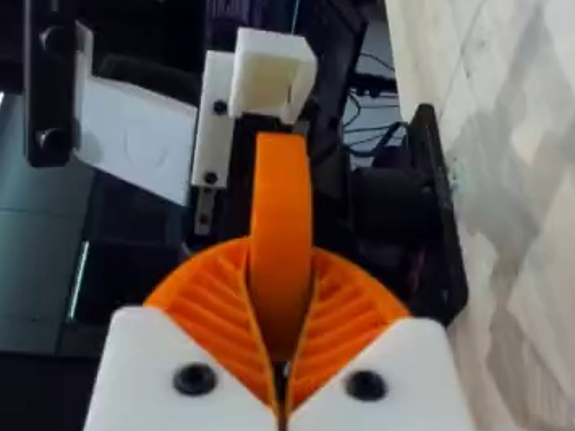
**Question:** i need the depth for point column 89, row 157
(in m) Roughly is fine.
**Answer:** 0.37

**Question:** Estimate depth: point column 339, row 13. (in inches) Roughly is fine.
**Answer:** 39

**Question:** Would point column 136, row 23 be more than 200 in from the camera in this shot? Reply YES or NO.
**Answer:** NO.

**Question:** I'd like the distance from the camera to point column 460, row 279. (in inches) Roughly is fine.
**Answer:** 17

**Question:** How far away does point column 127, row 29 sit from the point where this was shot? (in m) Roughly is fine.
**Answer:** 3.36

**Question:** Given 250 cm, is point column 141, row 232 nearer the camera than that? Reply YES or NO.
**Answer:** NO.

